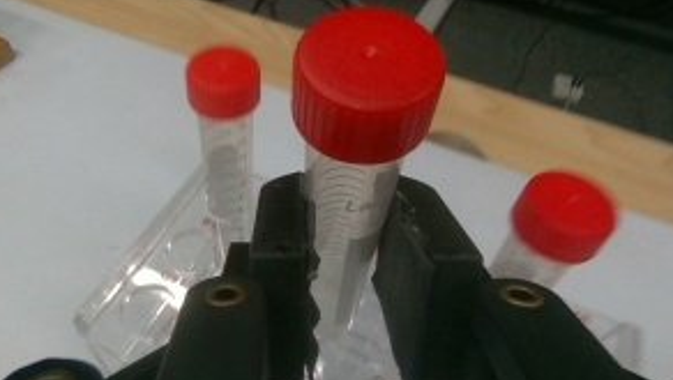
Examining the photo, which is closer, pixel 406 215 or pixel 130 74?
pixel 406 215

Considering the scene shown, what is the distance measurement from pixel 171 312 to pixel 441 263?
0.343 feet

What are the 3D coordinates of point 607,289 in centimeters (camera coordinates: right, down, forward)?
(13.2, 4.9, 25.8)

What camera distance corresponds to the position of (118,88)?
0.312m

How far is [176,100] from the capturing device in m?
0.311

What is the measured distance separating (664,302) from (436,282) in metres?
0.236

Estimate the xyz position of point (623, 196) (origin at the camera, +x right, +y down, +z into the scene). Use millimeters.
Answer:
(177, 4, 326)

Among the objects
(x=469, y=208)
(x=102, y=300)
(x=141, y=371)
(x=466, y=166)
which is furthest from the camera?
(x=466, y=166)

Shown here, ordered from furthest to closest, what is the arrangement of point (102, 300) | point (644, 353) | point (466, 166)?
1. point (466, 166)
2. point (644, 353)
3. point (102, 300)

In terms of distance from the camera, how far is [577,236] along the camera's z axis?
0.372 ft

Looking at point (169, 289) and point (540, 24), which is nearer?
point (169, 289)

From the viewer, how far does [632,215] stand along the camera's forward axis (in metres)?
0.290

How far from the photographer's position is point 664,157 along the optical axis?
35.4 centimetres

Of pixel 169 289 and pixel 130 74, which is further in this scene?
pixel 130 74

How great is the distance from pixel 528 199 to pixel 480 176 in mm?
183

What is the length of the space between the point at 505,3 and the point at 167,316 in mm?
1749

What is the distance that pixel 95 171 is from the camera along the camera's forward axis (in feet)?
0.876

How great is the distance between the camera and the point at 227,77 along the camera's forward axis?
0.436ft

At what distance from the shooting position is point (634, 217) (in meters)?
0.289

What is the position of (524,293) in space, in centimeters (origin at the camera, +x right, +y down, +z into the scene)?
(2.6, 1.5, 7.4)

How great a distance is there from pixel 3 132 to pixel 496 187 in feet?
0.945

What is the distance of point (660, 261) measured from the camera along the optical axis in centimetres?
27.2

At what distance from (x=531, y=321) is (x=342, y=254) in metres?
0.034
